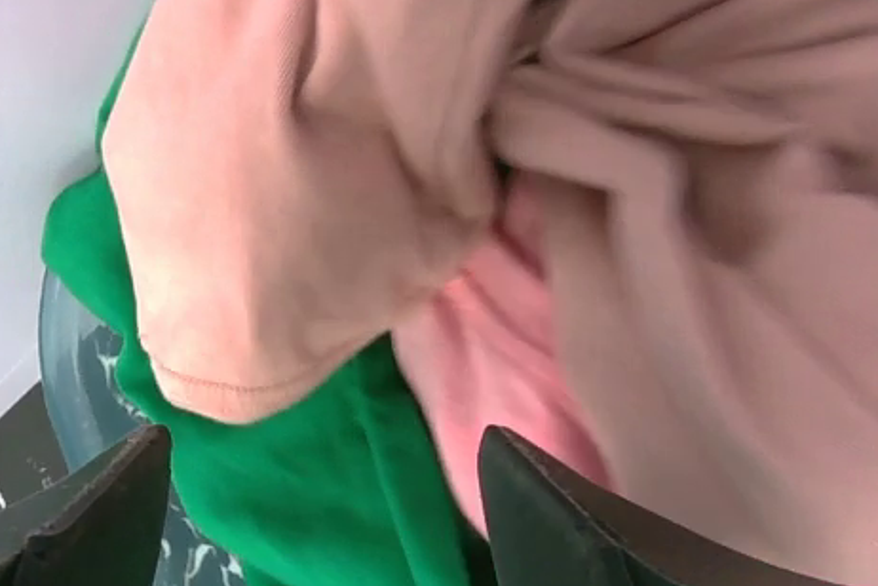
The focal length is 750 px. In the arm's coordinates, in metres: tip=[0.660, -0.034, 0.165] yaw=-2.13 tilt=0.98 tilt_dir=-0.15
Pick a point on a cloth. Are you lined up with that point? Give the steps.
Cloth: at (688, 65)
Where the gripper would land if it went straight down: (445, 418)
Error right in the image ≈ 0.063 m
Error up in the image ≈ 0.081 m
Image right, in the arm's axes = (cos(yaw), sin(yaw)) = (cos(-2.13), sin(-2.13)) = (-0.531, -0.848)
Image up, in the arm's axes = (-sin(yaw), cos(yaw)) = (0.848, -0.531)
Move = error right × image right + error up × image up = 0.063 × (-0.531, -0.848) + 0.081 × (0.848, -0.531) = (0.035, -0.096) m
Goal = tip + move = (0.660, -0.034) + (0.035, -0.096) = (0.695, -0.130) m
Length of the move = √(0.035² + (-0.096)²) = 0.102 m
Lined up (within 0.02 m)? 0.102 ≥ 0.02, so no
